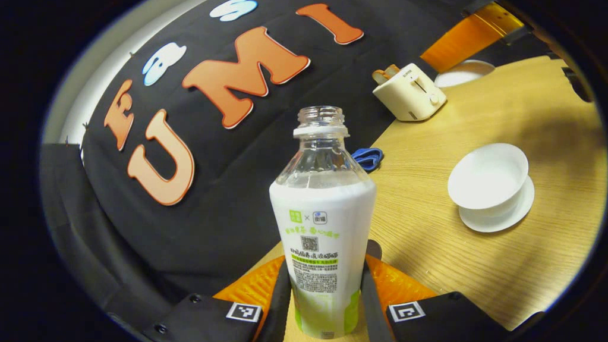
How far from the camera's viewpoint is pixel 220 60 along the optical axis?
0.481 m

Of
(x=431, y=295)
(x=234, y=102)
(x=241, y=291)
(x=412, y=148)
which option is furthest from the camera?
(x=234, y=102)

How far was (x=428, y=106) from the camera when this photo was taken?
1.363 feet

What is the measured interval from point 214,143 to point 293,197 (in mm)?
520

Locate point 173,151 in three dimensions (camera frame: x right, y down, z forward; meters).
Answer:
(-0.418, -0.071, 0.499)

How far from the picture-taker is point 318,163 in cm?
9.0

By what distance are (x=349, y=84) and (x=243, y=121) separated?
0.368 m

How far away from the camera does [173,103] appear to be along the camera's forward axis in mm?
486

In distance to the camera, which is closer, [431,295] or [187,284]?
[431,295]

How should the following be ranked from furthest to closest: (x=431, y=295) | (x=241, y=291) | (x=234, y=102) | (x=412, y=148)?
(x=234, y=102)
(x=412, y=148)
(x=241, y=291)
(x=431, y=295)

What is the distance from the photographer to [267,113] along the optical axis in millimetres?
550

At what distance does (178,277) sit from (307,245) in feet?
2.609

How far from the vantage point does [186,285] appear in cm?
52.2

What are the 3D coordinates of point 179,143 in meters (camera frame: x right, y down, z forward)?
(-0.390, -0.099, 0.498)

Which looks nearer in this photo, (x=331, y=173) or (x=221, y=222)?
(x=331, y=173)

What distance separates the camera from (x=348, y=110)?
1.907 feet

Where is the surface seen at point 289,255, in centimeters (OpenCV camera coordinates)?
(-0.9, 5.4, 9.9)

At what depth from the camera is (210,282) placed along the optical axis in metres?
0.556

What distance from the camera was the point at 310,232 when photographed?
84 millimetres

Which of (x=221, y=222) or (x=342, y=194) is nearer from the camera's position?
(x=342, y=194)

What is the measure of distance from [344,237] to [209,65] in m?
0.676

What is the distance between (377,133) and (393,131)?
0.237 ft

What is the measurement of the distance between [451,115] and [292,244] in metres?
0.486
